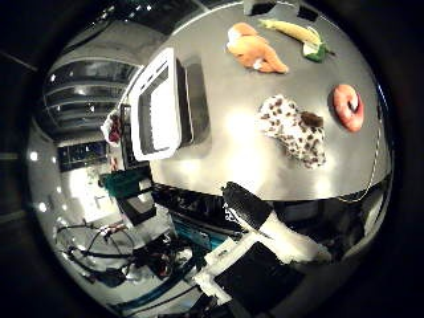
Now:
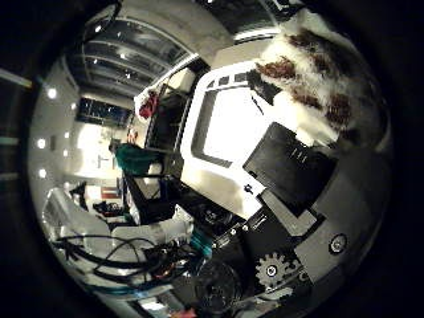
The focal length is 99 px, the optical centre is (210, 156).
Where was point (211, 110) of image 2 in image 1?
[149, 108]
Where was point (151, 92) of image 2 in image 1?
[114, 116]
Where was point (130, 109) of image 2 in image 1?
[104, 139]
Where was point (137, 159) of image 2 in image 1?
[125, 182]
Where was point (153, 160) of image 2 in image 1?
[140, 178]
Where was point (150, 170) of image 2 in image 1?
[141, 187]
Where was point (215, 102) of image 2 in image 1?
[151, 100]
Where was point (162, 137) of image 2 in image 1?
hidden
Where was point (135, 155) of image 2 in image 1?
[123, 179]
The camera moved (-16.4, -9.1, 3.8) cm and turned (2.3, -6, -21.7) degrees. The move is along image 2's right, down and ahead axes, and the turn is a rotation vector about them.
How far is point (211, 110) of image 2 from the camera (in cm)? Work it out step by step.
Same point in image 1: (149, 108)
Lens distortion: too large to triangulate
Estimated depth ≈ 42.7 cm
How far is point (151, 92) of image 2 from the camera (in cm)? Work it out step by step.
Same point in image 1: (114, 116)
Lens distortion: too large to triangulate
Estimated depth ≈ 118.6 cm
